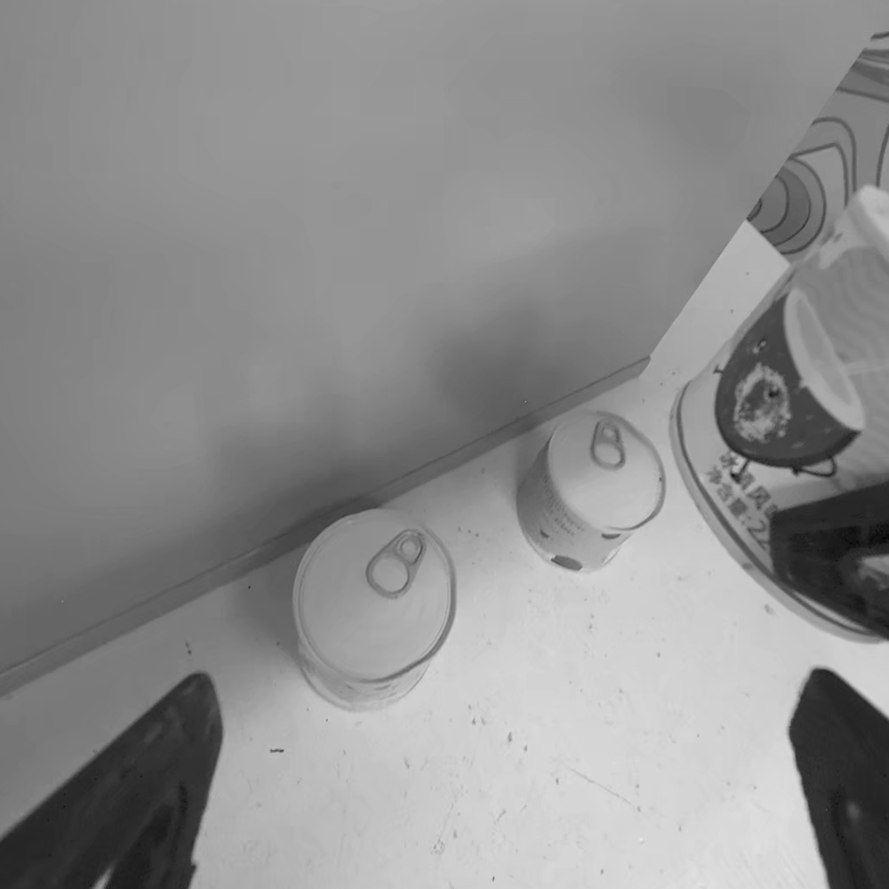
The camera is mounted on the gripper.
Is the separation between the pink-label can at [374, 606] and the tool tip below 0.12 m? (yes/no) no
